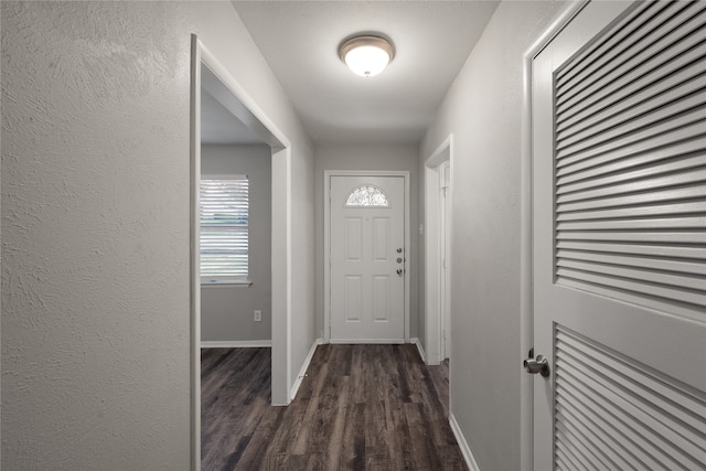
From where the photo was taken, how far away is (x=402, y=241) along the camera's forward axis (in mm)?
4082

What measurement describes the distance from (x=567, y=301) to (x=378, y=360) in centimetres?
277

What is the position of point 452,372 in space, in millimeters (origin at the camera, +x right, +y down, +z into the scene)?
(699, 958, 2389)

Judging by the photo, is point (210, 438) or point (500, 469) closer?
point (500, 469)

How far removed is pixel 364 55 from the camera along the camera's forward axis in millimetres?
1838

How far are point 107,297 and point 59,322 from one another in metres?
0.13

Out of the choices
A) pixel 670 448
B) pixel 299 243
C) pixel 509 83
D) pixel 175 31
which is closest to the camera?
pixel 670 448

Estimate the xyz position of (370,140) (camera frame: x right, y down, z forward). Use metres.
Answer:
(0.19, -1.08, 3.89)

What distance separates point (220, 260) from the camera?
409 centimetres

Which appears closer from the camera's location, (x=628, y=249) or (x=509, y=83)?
(x=628, y=249)

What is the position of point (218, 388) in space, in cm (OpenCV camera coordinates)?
(-114, 130, 290)

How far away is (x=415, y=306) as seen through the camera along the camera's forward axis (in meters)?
4.09

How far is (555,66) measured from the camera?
1074 mm

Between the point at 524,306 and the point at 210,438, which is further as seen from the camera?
the point at 210,438

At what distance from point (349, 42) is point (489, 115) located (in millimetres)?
827

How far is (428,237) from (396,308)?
3.47 feet

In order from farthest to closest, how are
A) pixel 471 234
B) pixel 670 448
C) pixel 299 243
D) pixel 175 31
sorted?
pixel 299 243
pixel 471 234
pixel 175 31
pixel 670 448

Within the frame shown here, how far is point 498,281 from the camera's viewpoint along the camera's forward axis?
157 centimetres

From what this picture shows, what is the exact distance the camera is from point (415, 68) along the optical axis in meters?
2.18

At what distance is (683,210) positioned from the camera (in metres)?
0.66

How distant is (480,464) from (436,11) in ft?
7.46

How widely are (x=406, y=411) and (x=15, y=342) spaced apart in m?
2.39

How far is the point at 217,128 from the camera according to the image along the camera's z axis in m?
3.44
